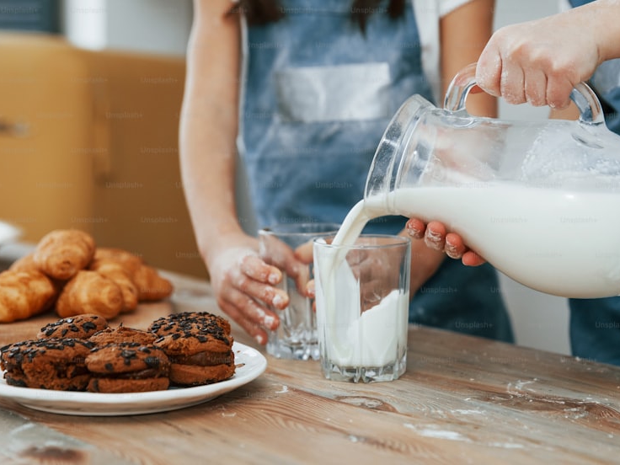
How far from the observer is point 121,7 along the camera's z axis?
10.6 ft

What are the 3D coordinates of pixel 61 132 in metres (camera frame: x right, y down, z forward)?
(-0.89, -0.36, 2.89)

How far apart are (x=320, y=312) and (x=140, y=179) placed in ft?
7.08

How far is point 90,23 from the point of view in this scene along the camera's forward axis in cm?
328

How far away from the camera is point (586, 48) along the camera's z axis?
850 millimetres

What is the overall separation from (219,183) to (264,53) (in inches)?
11.2

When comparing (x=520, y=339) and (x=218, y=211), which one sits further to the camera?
(x=520, y=339)

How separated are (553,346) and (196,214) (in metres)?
1.33

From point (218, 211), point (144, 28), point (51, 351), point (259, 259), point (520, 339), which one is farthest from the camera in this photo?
point (144, 28)

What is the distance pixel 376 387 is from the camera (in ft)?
3.05

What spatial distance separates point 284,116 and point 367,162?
19cm

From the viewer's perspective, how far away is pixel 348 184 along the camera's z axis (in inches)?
59.5

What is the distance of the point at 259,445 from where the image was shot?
0.74 m

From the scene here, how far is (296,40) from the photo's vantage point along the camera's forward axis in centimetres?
152

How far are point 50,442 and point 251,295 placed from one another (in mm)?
414

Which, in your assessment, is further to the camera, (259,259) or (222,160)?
(222,160)

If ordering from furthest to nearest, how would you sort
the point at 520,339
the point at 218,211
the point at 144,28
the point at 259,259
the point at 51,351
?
the point at 144,28 > the point at 520,339 > the point at 218,211 > the point at 259,259 > the point at 51,351

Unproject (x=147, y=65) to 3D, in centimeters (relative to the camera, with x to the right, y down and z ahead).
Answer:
(-61, -63, 301)

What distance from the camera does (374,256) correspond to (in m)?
0.94

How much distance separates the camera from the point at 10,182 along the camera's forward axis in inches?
115

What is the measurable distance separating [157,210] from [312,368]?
7.08 ft

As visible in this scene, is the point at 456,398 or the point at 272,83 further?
the point at 272,83

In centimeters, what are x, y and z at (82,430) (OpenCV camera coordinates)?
(-22, 19, 78)
